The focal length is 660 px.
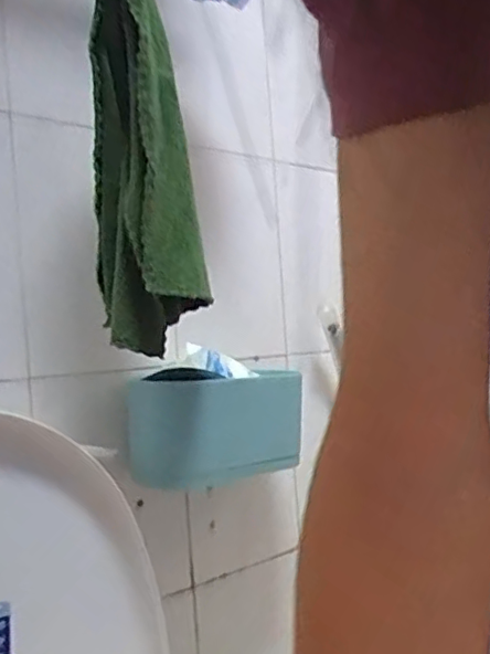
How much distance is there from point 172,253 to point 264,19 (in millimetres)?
597

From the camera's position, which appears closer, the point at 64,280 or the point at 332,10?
the point at 332,10

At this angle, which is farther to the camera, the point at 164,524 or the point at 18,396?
the point at 164,524

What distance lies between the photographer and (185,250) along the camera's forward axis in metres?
0.678

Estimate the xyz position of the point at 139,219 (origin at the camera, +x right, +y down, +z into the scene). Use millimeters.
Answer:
(-100, -102, 642)

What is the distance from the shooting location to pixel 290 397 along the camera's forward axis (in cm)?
87.0

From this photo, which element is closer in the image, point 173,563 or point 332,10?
point 332,10

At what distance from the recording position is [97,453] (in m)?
0.700

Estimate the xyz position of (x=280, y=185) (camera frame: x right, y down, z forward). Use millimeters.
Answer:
(59, -229, 1081)

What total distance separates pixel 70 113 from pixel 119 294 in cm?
39.5

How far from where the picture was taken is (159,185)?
65.5 centimetres

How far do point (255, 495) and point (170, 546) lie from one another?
0.504ft

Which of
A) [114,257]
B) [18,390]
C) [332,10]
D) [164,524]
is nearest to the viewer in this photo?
[332,10]

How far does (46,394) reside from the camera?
809mm

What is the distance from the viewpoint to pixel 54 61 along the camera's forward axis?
3.045 ft

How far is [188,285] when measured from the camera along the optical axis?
67.6 cm

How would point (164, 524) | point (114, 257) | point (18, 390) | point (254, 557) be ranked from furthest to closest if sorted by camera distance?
point (254, 557) → point (164, 524) → point (18, 390) → point (114, 257)

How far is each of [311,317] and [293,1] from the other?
52.3 cm

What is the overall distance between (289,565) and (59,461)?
0.479 metres

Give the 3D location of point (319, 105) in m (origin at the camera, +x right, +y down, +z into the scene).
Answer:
(0.130, -0.382, 1.159)

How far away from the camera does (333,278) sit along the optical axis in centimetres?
114.2

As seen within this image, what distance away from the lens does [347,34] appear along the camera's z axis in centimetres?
22.4

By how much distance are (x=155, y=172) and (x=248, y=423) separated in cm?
33.1
